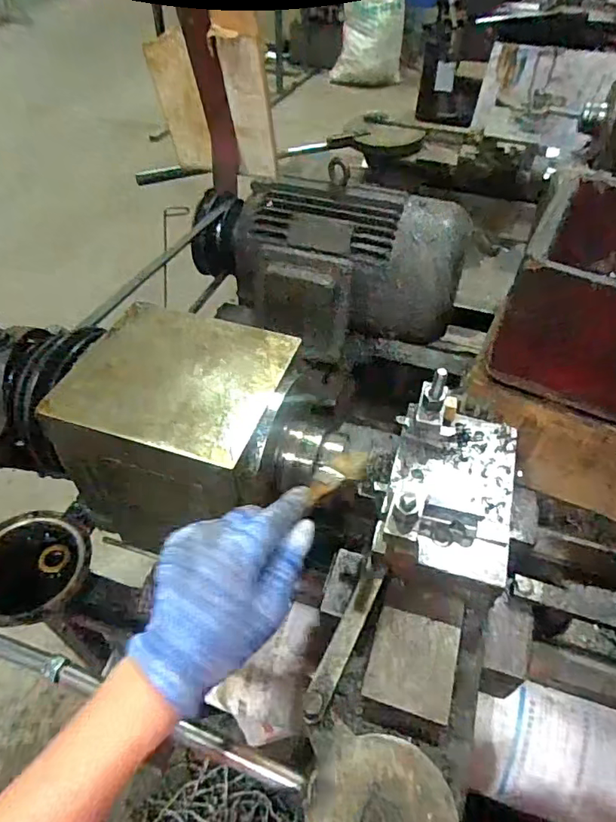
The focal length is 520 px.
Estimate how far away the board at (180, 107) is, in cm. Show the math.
Edges: (162, 35), (198, 168)
Actual span ≈ 22.3 cm
Span in pixels = √((198 − 162)² + (168 − 35)²) = 138 px
Depth = focal length × actual span / span in pixels = 520 × 22.3 / 138 = 84.0 cm
